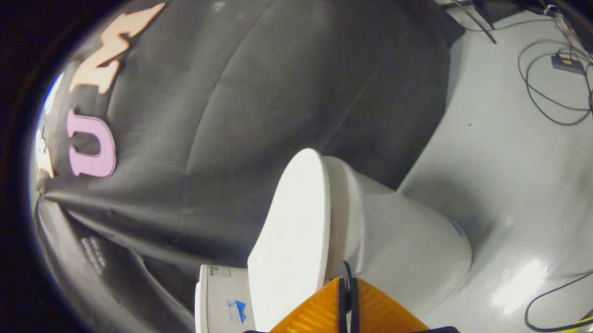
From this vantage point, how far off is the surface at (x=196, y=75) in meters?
0.399 meters.
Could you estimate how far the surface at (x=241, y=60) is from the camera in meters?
0.386 meters.
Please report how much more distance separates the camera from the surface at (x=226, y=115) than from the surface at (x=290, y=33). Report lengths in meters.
0.092 meters.
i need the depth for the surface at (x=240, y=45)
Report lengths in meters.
0.368 meters.
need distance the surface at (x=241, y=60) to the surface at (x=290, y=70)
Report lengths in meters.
0.113 meters.
